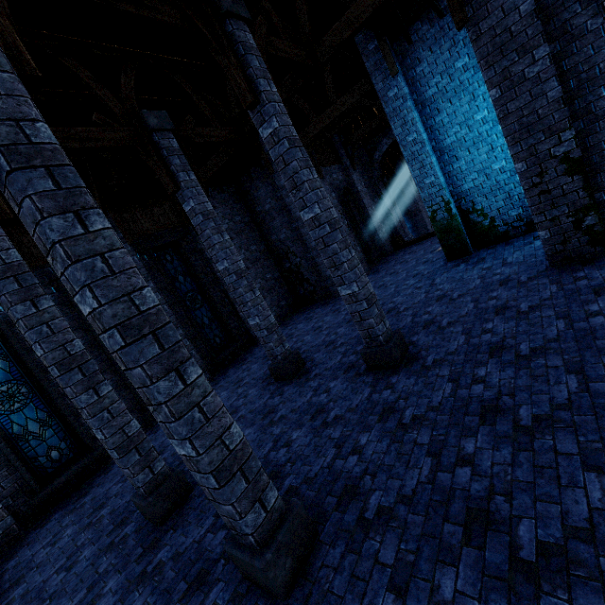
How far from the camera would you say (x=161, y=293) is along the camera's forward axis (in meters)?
11.2

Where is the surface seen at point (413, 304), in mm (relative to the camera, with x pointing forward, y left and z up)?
(8750, -3213, -68)

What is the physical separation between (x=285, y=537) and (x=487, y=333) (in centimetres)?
478

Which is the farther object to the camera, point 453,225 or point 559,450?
point 453,225

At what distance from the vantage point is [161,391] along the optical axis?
276 cm

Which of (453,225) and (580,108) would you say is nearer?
(580,108)

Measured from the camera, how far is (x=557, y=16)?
5.52m

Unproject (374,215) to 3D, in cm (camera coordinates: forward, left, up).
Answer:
(1808, -432, 523)

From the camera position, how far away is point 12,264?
457cm

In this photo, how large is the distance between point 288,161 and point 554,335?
5214 millimetres

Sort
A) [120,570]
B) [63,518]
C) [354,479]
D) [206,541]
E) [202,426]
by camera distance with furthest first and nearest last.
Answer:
1. [63,518]
2. [120,570]
3. [206,541]
4. [354,479]
5. [202,426]

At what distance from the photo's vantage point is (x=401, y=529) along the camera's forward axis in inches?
123

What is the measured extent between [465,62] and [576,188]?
537cm

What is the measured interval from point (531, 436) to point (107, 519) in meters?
7.57

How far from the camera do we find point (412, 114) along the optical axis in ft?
31.6

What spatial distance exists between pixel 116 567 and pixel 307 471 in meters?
3.31

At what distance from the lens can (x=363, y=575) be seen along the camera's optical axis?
291cm

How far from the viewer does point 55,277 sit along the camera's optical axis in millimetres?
8898

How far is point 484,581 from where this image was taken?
2.44m

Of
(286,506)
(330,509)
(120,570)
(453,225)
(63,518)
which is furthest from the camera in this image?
(453,225)

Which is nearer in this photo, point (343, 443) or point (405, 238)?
point (343, 443)

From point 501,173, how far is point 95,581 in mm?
13237

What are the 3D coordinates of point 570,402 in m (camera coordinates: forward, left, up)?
(3.53, -3.13, -1.16)
